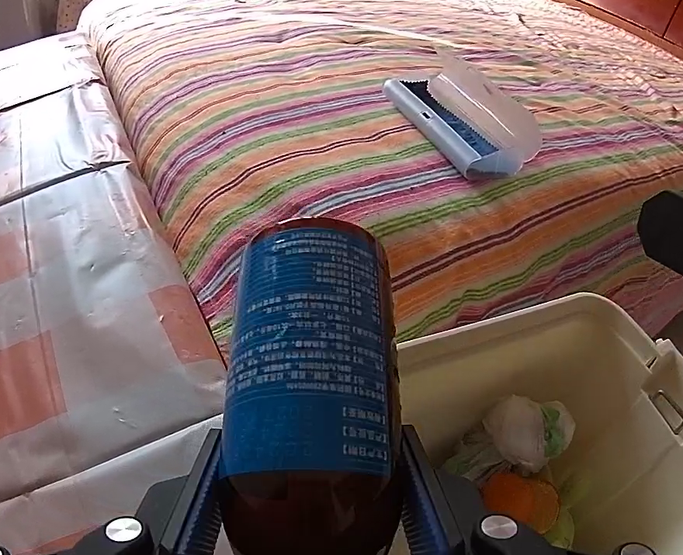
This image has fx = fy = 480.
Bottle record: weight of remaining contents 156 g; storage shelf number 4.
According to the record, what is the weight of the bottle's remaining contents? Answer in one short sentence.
The remaining contents weigh 156 g.
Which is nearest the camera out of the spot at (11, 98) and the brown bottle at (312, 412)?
brown bottle at (312, 412)
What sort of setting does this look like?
Indoors, beside a striped cloth surface
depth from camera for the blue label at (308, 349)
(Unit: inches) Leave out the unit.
3.9
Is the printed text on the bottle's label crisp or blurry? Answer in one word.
Blurry
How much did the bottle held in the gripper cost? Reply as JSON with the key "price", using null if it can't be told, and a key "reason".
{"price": null, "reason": "The photo doesn't show what the bottle cost."}
